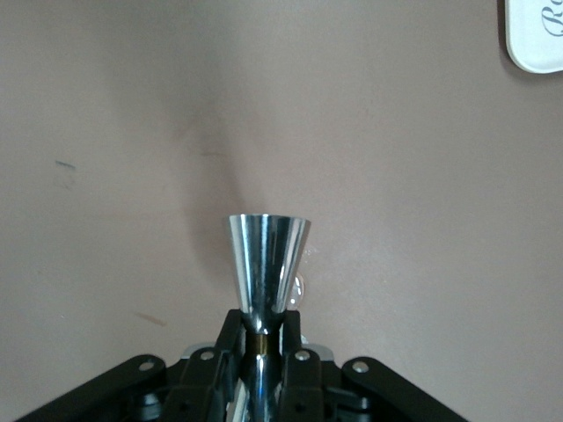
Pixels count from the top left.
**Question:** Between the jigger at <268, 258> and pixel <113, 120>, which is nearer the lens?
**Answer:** The jigger at <268, 258>

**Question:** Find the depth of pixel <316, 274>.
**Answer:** 0.353m

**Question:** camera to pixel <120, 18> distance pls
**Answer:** 0.301m

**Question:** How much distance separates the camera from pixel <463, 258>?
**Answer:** 0.348m

